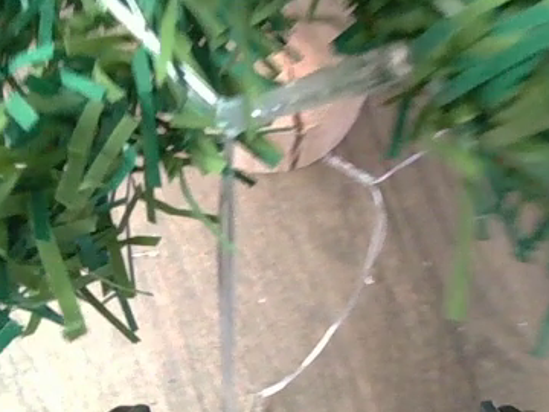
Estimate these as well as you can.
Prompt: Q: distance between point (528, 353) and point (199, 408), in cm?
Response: 14.7 cm

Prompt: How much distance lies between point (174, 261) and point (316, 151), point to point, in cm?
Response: 8.2 cm

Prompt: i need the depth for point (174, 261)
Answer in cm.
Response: 26.4 cm

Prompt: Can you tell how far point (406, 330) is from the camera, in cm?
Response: 26.0 cm

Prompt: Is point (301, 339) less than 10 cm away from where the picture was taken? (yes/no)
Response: No

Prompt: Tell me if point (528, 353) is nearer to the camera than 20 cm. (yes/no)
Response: No

